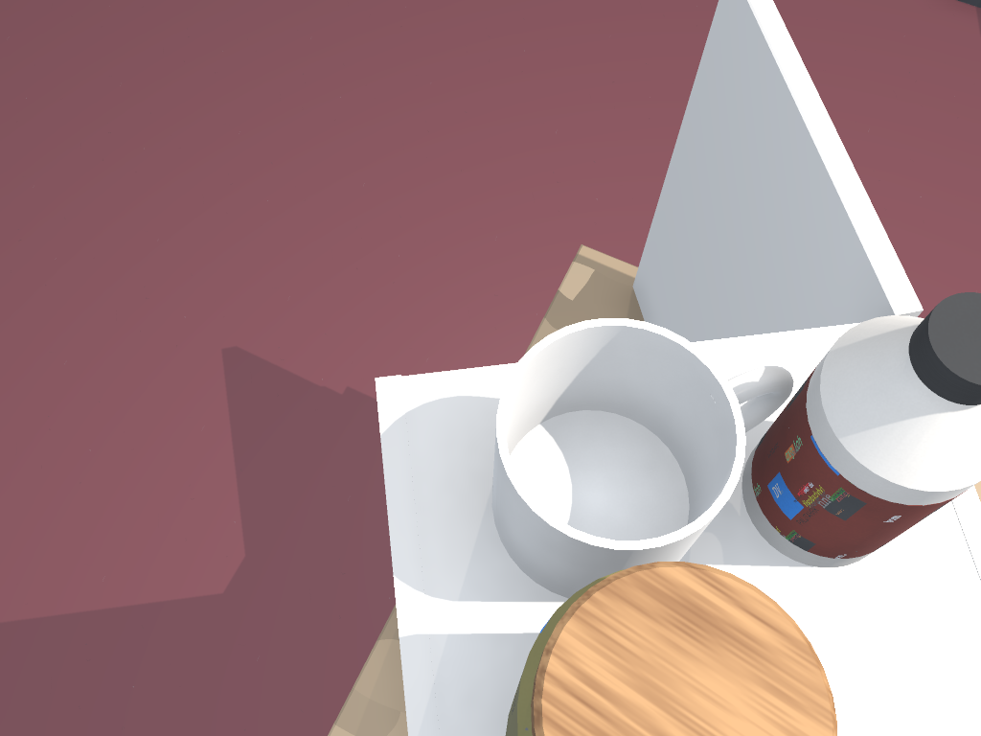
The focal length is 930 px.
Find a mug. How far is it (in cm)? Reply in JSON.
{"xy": [618, 448], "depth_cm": 39.3}
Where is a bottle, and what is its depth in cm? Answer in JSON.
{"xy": [873, 437], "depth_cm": 28.8}
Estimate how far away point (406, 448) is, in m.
0.395
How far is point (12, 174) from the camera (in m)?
1.715
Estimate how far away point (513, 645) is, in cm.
36.1
